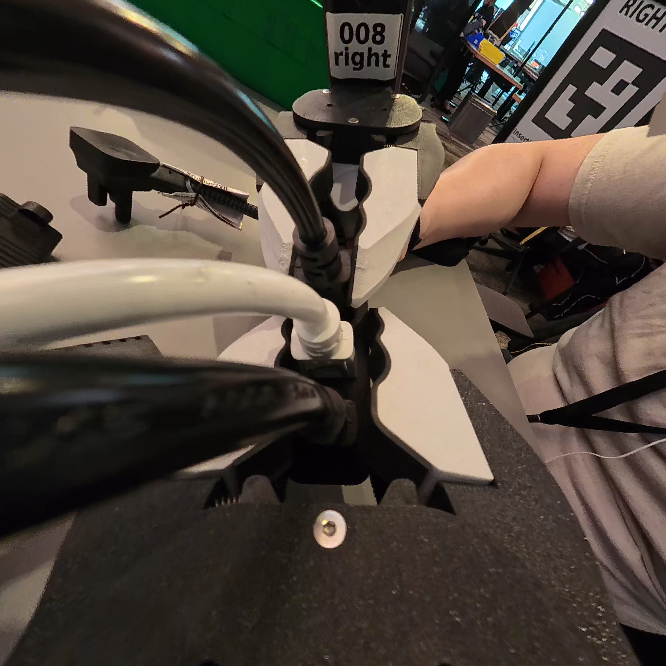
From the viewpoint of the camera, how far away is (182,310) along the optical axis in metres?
0.043

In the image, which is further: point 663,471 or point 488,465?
point 663,471

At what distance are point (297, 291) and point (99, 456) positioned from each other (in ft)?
0.148

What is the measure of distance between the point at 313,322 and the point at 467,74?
18.278 feet

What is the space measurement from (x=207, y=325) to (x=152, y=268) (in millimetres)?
138

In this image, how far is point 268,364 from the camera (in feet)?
0.303

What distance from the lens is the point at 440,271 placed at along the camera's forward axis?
0.318m

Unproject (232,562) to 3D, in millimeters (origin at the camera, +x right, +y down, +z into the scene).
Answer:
(-16, 37, 45)

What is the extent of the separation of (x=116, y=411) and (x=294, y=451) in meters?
0.077

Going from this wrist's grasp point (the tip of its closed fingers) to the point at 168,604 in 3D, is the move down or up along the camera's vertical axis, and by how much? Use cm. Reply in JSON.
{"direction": "down", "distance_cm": 4.8}

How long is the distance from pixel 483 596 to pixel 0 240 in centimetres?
20.1

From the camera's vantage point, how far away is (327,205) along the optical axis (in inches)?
6.80

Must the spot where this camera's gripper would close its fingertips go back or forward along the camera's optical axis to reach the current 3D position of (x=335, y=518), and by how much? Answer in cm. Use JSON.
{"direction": "back", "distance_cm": 9.3}

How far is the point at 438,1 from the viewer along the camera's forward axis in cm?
146.2

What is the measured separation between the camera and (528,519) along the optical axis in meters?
0.055

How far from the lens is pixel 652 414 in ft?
0.804

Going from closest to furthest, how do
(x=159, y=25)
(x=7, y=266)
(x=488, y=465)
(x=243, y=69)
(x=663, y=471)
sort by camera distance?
(x=159, y=25) < (x=488, y=465) < (x=7, y=266) < (x=663, y=471) < (x=243, y=69)

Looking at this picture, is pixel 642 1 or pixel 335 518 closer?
pixel 335 518

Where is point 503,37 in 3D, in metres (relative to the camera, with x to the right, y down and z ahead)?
(2.114, -3.659, 3.457)

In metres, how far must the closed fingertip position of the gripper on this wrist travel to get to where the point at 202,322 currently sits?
0.081

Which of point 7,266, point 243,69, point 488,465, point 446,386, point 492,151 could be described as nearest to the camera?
point 488,465

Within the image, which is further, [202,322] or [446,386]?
[202,322]

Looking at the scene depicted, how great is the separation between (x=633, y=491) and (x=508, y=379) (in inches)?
5.56

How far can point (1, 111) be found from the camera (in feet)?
0.607

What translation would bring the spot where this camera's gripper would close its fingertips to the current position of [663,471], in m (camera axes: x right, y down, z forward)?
(0.279, 0.125, 0.091)

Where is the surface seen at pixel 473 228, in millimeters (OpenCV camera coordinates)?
(160, -118, 317)

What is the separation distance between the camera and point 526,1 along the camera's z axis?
3190 mm
